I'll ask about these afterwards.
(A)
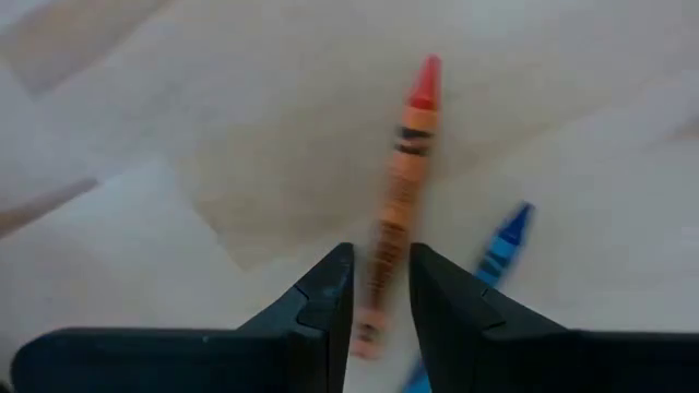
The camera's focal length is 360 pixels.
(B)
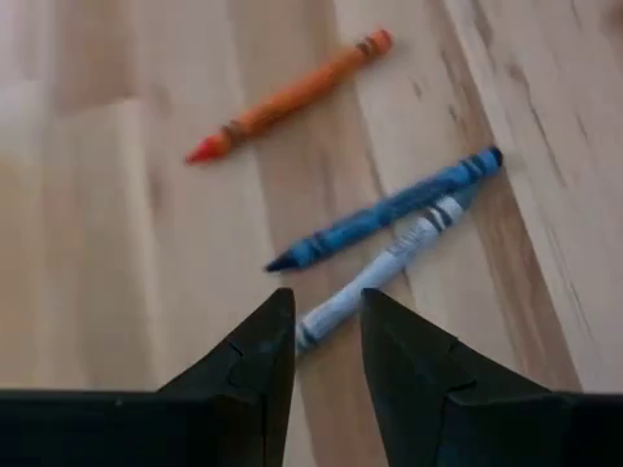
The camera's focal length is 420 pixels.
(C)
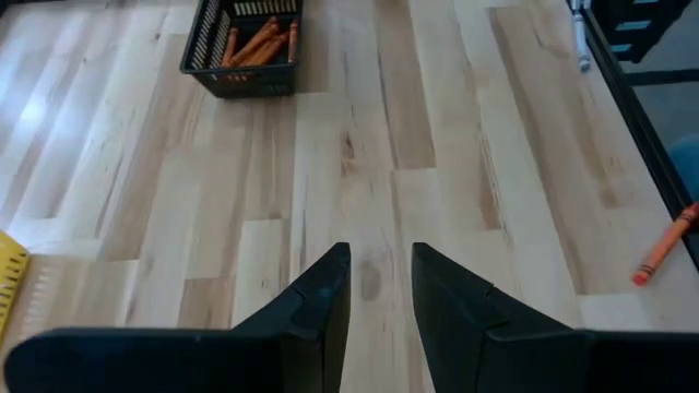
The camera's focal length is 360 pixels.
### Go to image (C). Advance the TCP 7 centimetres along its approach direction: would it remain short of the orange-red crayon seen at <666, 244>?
yes

